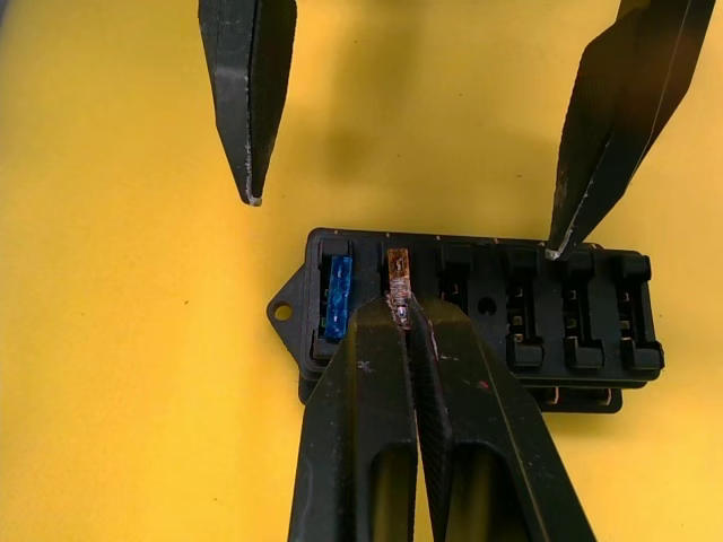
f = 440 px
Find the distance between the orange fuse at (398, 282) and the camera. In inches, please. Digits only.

4.1

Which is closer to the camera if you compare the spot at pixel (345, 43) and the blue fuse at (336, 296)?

blue fuse at (336, 296)

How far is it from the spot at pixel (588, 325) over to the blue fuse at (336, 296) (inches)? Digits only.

2.8

